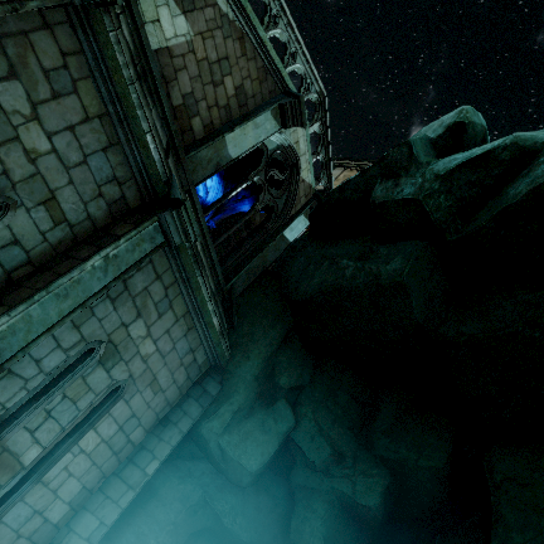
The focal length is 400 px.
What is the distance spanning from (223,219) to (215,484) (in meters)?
8.46

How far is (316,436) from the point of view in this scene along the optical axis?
8.85 metres

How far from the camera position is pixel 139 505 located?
7.96m

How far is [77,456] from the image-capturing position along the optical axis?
21.3 feet

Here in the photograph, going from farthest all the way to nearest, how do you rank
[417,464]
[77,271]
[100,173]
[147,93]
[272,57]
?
1. [272,57]
2. [417,464]
3. [147,93]
4. [100,173]
5. [77,271]

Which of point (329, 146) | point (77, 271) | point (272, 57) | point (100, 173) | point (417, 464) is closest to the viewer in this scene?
point (77, 271)

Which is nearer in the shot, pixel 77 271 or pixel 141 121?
pixel 77 271

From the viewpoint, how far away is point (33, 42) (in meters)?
5.18

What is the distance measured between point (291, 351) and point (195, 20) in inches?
282

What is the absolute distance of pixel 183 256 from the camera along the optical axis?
7466 millimetres

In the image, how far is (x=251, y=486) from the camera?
29.5ft

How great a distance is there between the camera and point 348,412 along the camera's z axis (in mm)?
9335

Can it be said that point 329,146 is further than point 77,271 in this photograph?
Yes

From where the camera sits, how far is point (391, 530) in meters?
10.4

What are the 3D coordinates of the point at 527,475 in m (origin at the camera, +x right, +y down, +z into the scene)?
(4.77, 3.80, 6.88)

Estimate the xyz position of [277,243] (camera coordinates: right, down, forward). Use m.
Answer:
(0.20, -0.75, 11.70)

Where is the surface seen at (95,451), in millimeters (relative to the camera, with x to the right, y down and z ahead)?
(-2986, 3075, 6765)

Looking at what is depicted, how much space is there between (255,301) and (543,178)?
662cm

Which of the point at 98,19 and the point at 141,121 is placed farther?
the point at 141,121

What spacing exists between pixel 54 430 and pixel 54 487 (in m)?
1.02

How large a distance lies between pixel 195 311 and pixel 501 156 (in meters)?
6.27

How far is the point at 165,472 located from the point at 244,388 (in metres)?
2.42

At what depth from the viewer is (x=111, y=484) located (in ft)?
23.1
